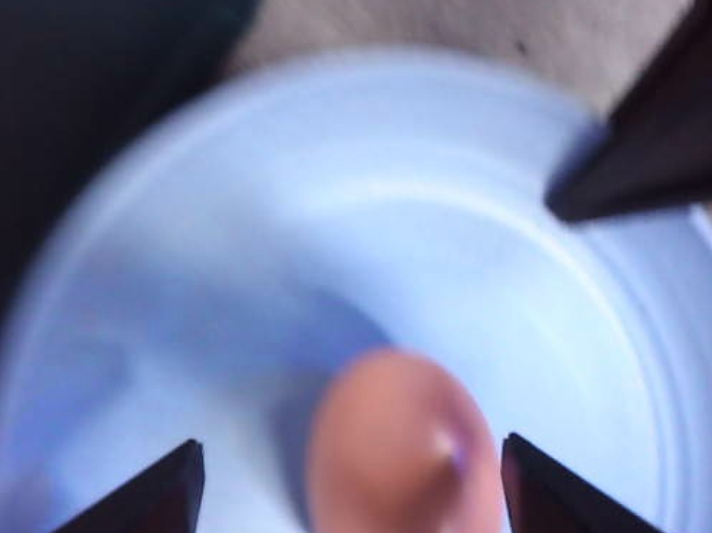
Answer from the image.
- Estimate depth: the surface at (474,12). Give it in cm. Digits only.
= 26.8
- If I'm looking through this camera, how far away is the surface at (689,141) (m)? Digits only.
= 0.134
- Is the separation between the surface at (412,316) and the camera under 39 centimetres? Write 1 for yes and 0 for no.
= 1
